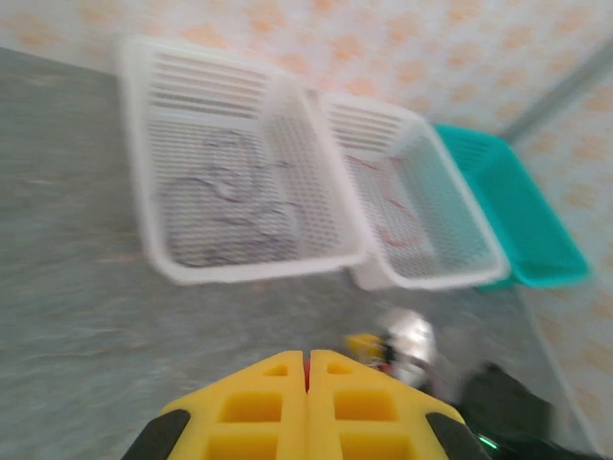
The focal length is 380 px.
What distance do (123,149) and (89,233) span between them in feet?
0.447

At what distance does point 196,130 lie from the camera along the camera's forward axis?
57.4 cm

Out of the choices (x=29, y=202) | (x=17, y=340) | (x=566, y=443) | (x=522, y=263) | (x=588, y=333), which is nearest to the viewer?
(x=17, y=340)

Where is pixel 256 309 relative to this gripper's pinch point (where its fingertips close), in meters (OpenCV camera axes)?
(-0.058, 0.063, 0.378)

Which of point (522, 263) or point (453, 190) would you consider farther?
point (522, 263)

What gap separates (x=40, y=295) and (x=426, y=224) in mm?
591

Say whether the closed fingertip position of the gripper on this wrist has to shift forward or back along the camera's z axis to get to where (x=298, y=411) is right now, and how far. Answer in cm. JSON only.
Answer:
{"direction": "back", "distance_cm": 3.0}

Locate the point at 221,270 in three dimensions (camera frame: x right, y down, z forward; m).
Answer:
(-0.076, 0.038, 0.357)

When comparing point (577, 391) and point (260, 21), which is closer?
point (260, 21)

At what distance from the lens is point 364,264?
1.731 feet

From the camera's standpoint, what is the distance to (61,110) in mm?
492

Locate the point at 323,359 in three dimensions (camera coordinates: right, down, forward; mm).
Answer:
(5, 29, 85)

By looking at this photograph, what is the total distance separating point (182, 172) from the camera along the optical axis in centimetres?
51.9

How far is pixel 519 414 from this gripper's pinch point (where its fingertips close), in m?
0.270

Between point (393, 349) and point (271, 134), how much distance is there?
0.404 m

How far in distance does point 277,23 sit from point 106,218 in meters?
0.365

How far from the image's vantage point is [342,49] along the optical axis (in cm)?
60.9

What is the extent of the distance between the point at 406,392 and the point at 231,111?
1.952ft

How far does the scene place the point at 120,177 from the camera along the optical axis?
48.0 centimetres

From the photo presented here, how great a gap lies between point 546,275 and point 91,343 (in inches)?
29.14

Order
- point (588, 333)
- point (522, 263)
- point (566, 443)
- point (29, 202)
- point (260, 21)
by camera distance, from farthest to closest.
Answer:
1. point (522, 263)
2. point (588, 333)
3. point (566, 443)
4. point (260, 21)
5. point (29, 202)

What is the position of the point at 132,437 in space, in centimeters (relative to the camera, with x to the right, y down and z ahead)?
(-15.7, 19.1, 34.6)

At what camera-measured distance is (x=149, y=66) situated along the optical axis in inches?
19.78

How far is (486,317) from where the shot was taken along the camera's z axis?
666 mm

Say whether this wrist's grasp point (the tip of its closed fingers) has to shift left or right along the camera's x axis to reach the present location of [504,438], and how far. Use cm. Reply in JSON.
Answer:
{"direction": "right", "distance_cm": 14.5}

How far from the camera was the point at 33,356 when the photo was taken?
0.344 meters
